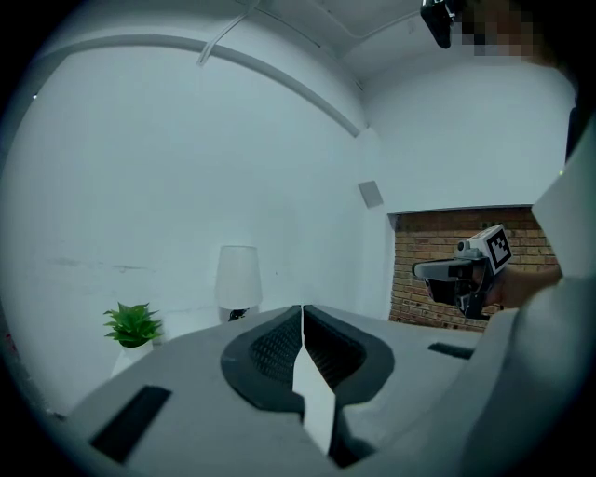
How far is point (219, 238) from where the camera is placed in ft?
1.579

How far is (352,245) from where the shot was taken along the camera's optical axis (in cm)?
99.6

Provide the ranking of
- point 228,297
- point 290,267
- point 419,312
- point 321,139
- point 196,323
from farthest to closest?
point 419,312, point 321,139, point 290,267, point 196,323, point 228,297

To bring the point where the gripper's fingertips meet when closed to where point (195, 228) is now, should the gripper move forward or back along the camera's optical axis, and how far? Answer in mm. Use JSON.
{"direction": "forward", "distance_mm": 320}

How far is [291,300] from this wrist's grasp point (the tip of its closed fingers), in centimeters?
61.8

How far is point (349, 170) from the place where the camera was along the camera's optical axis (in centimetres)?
100.6

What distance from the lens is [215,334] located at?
60 mm

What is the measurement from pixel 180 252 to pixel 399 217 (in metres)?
1.528

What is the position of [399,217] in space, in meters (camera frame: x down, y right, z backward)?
(-0.181, 0.914, -1.124)

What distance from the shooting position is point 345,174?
0.961 metres

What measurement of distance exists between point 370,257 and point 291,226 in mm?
787

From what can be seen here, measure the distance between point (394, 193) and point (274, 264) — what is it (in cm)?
107.6

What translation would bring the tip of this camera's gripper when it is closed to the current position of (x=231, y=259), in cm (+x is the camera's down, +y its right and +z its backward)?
(1.0, -20.4, -27.0)

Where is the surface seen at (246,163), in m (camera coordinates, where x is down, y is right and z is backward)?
(-0.314, -0.226, -0.537)

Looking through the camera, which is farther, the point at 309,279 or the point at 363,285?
the point at 363,285

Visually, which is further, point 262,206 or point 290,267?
point 290,267

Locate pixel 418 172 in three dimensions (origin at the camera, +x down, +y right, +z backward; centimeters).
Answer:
(-50.0, 91.8, -84.2)

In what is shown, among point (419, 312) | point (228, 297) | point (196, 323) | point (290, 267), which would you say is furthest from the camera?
point (419, 312)

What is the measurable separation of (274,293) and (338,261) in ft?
1.555

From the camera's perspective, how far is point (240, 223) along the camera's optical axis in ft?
1.744

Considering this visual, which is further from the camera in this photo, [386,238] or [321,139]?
[386,238]

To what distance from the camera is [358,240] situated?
105.4cm

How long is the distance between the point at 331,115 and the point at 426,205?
39.13 inches

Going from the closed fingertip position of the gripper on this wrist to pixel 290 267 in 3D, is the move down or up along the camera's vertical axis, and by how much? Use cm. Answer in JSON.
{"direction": "down", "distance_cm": 9.4}

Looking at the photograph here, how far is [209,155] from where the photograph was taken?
0.444 m

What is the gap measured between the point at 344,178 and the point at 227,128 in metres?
0.790

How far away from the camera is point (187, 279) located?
1.338 feet
